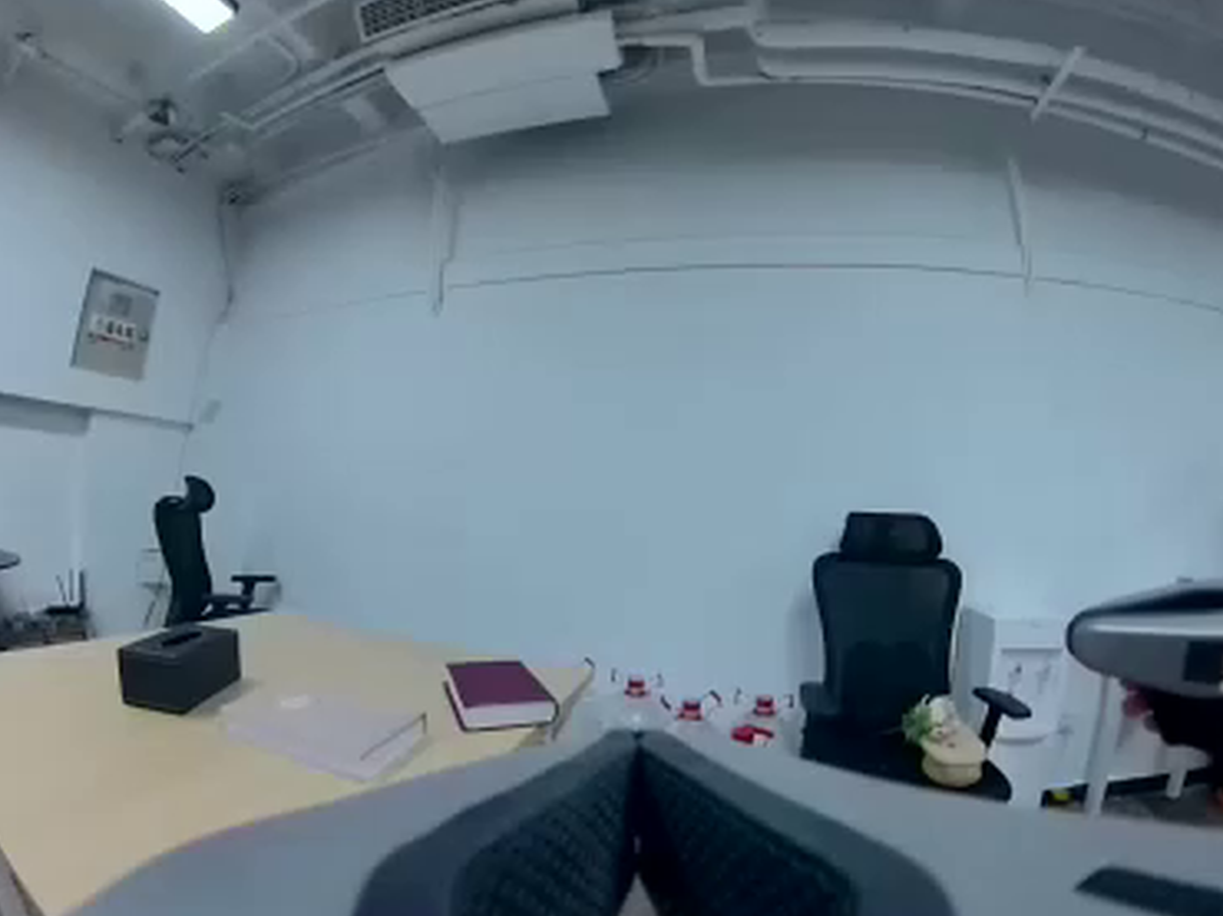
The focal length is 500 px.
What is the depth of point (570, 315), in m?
2.050
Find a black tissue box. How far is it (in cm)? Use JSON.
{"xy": [180, 669], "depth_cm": 59.0}
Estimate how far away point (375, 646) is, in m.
1.115
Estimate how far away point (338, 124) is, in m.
2.262
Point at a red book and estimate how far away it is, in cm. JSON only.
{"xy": [487, 692], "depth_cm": 79.3}
